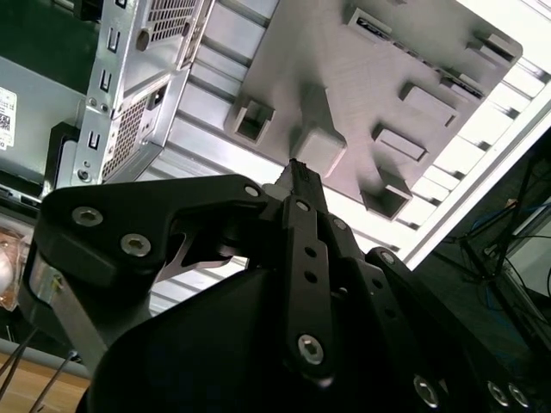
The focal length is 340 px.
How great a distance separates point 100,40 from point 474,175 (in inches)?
14.93

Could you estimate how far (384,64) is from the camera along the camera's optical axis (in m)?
0.320

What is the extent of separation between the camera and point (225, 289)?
0.078 m

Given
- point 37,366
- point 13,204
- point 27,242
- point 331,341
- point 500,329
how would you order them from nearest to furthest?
1. point 331,341
2. point 13,204
3. point 27,242
4. point 37,366
5. point 500,329

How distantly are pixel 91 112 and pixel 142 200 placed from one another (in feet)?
0.429

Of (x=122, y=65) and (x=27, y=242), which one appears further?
(x=27, y=242)

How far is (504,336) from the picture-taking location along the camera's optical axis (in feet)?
5.633

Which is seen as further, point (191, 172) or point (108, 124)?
point (191, 172)

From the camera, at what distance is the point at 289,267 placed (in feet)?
0.278

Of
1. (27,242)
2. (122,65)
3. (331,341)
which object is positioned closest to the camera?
(331,341)

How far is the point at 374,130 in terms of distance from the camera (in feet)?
1.157

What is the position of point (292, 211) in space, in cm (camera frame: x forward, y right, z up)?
(11.4, 0.6, -0.2)

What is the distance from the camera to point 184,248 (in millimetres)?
104

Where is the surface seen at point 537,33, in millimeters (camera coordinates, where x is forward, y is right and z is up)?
(304, 237, 154)

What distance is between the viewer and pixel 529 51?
0.312 meters

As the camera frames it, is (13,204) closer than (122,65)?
No

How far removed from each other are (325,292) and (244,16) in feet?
0.997

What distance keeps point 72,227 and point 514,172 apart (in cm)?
148.0

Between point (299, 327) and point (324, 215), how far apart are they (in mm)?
65

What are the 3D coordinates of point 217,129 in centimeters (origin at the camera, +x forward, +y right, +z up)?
(37.1, -6.2, 8.2)

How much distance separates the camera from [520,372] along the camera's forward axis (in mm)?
1870

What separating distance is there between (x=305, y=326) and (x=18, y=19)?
0.386 m

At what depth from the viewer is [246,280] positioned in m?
0.084
